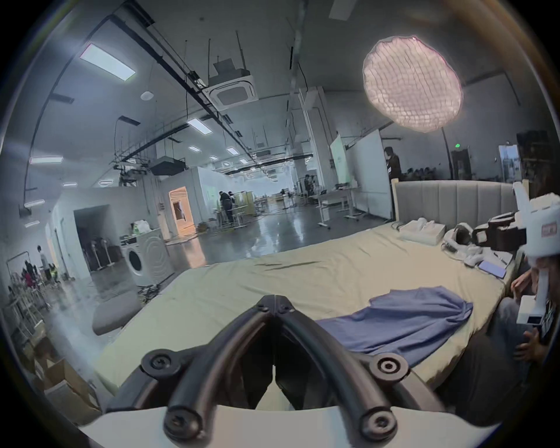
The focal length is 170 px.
Is the separation between the point at (x=285, y=242) and the camera under 7.4 feet?
No

Determine whether the point at (x=321, y=176) or the point at (x=396, y=182) is closer to the camera.
point at (x=396, y=182)

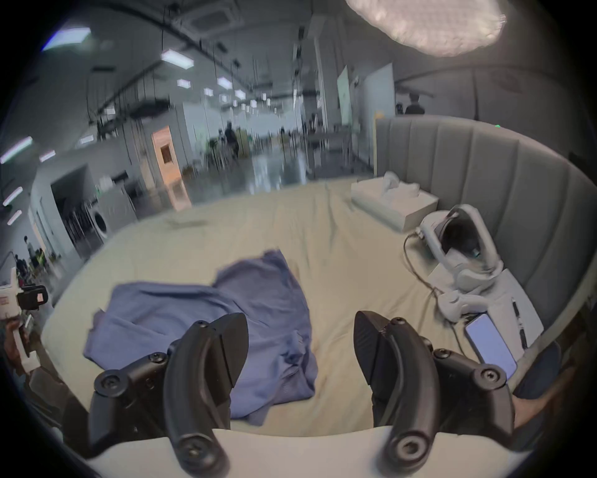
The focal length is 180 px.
Is the separation between the point at (x=211, y=253) and the camera under 3 feet?
Yes

Determine whether the point at (x=431, y=191) or the point at (x=431, y=313) is closer to the camera.
point at (x=431, y=313)

